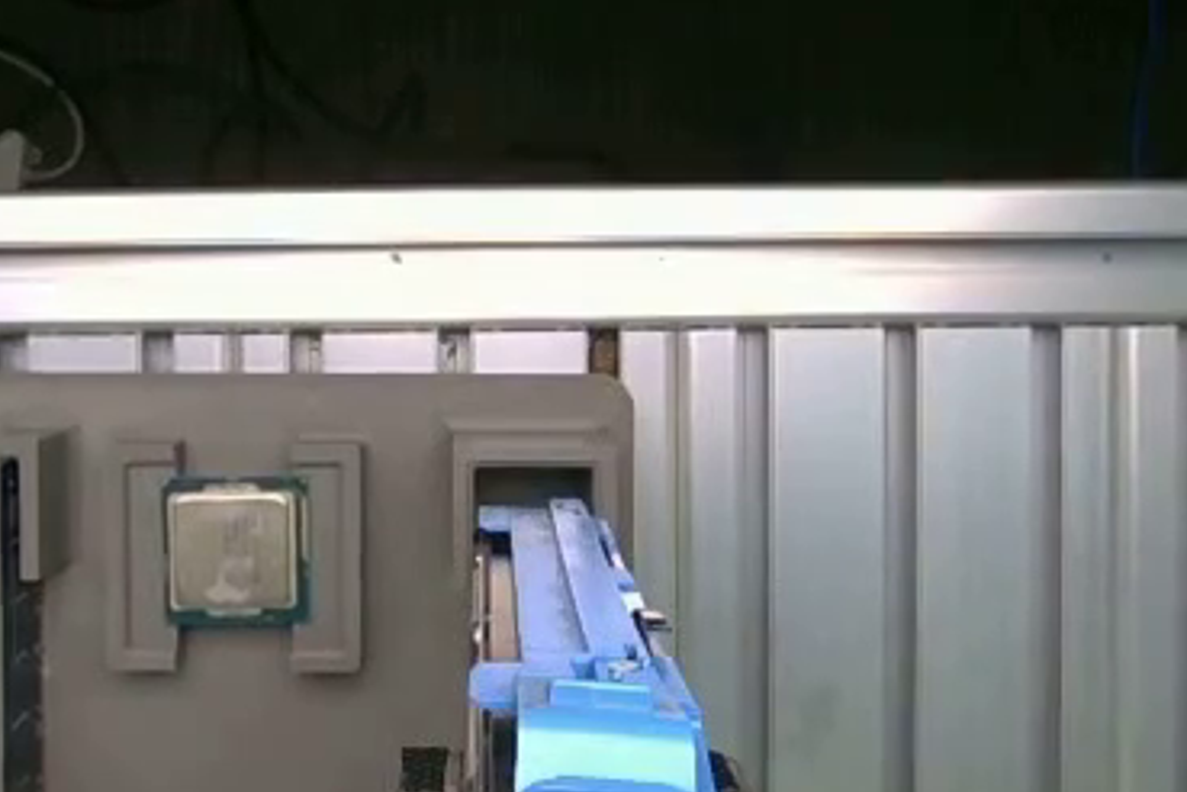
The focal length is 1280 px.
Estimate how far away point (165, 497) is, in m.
0.324
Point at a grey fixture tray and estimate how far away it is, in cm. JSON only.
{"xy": [384, 713], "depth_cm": 33.4}
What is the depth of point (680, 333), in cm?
34.3
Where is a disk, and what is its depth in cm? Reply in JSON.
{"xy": [596, 761], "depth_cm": 12.3}
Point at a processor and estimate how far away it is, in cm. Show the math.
Location: (230, 555)
Endpoints: (233, 482), (238, 627)
Apparent size = √((238 - 233)² + (627 - 482)²) = 145 px
Real size ≈ 3.7 cm
Depth = focal length · real size / apparent size = 1280 · 3.7 / 145 = 32.7 cm
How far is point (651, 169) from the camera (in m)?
1.175
